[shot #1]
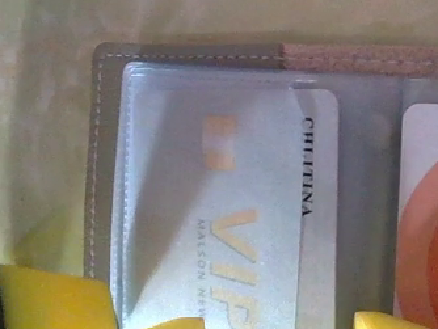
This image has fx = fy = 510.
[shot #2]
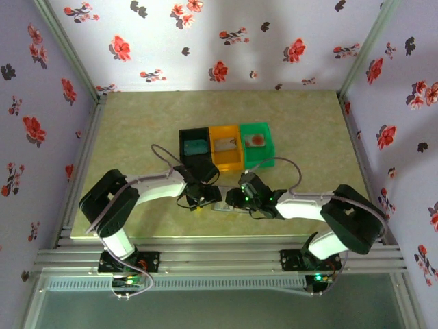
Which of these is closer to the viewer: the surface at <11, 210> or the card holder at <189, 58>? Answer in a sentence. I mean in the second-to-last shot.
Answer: The nearer one is the card holder at <189, 58>.
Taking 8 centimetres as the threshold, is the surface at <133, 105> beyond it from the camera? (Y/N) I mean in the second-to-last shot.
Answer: Y.
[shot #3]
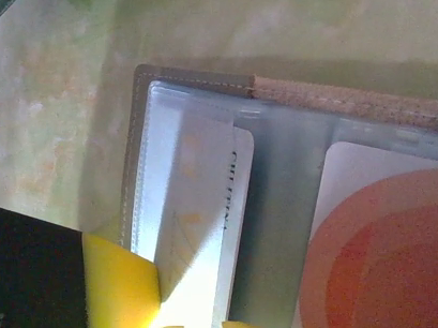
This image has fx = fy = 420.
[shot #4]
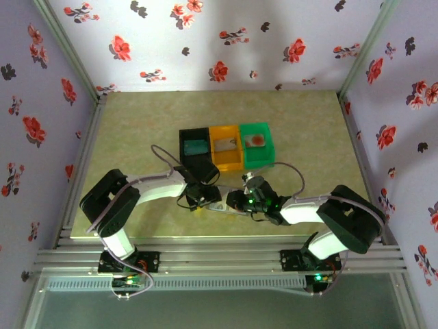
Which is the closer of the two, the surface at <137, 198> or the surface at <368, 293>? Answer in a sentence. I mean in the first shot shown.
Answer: The surface at <368, 293> is closer.
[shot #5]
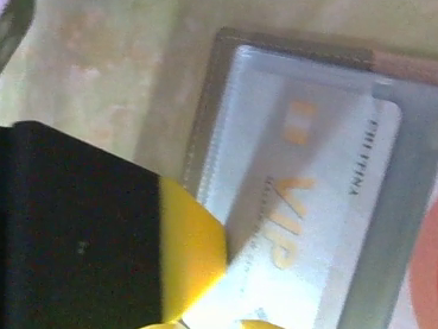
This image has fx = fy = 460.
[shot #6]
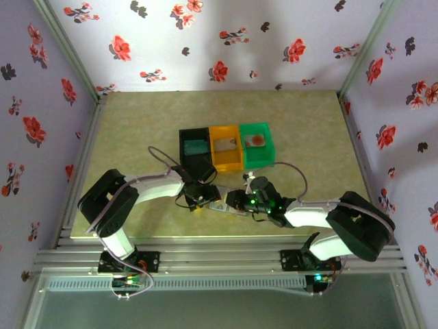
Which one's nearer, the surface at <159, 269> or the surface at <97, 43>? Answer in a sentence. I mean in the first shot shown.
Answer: The surface at <159, 269> is closer.
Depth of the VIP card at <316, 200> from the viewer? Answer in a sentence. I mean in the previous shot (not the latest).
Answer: The depth is 13.0 centimetres.
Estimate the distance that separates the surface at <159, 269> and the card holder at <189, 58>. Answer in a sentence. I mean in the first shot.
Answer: I'd say 5.1 centimetres.
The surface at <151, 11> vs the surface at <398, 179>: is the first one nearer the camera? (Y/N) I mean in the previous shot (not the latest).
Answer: N.
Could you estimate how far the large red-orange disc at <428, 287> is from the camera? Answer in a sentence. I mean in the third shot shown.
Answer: It's 7.9 centimetres away.
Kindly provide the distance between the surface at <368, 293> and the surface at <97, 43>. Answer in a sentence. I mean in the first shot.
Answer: My estimate is 10.0 centimetres.
